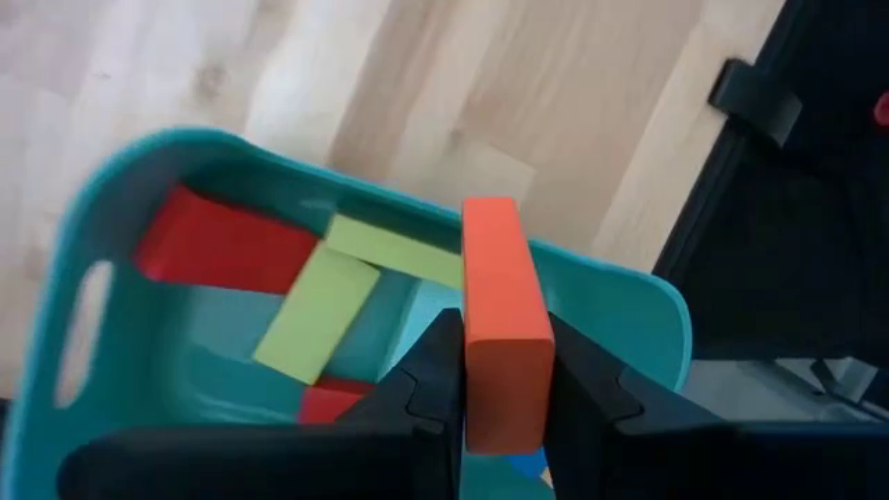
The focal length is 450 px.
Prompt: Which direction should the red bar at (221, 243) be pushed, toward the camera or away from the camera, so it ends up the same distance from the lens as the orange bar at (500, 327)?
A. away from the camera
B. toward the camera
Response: B. toward the camera

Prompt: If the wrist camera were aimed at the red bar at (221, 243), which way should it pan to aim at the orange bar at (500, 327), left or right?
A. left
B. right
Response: B. right

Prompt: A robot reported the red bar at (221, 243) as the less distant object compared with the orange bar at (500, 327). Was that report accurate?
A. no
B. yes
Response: A. no

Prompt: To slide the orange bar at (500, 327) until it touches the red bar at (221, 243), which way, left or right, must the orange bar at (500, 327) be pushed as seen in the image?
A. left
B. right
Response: A. left

